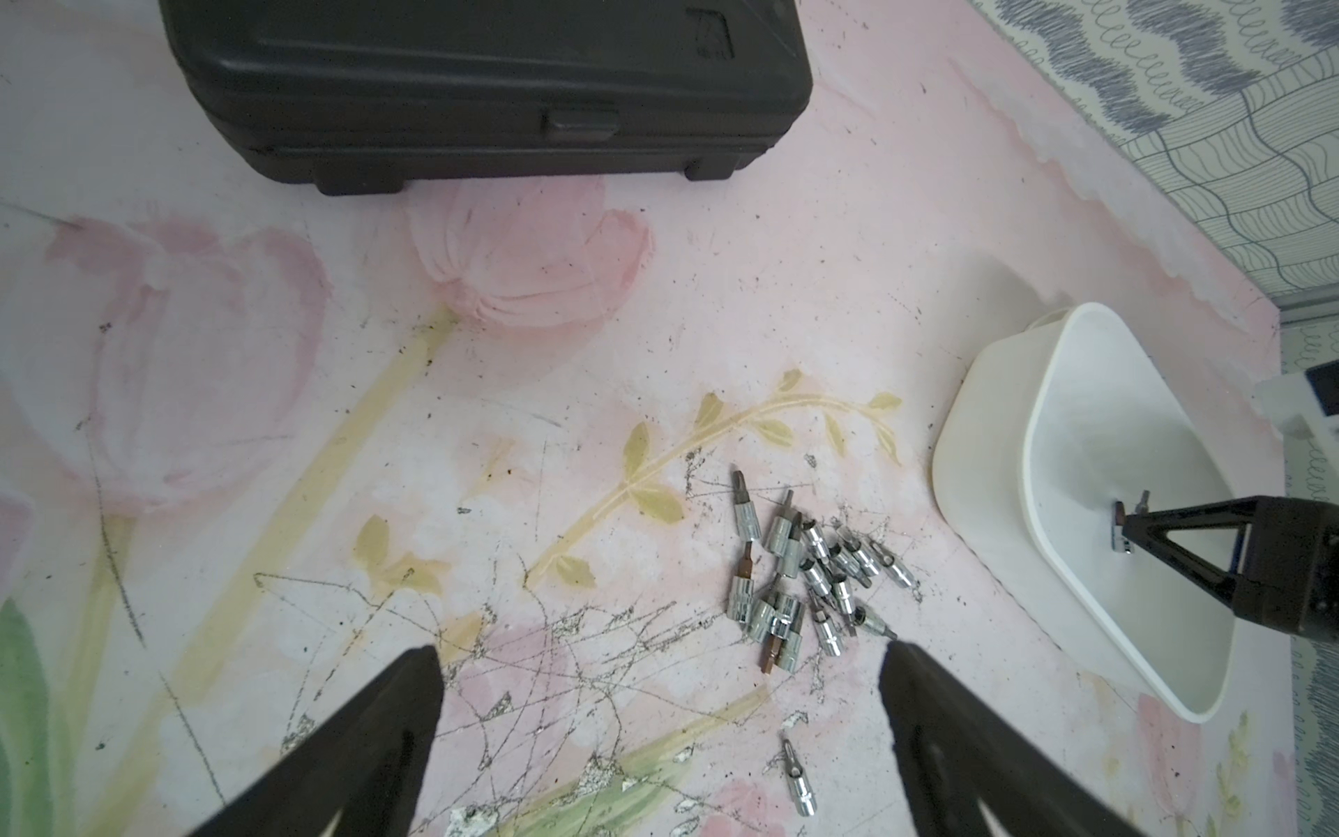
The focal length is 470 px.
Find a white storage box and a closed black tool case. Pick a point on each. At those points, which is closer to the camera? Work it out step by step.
White storage box: at (1087, 434), depth ≈ 36.2 cm
Closed black tool case: at (485, 88), depth ≈ 15.6 cm
Compare the depths: 15.6 < 36.2
Closer: closed black tool case
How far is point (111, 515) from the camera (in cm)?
15.3
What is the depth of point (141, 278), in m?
0.162
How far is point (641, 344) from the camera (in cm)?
23.5
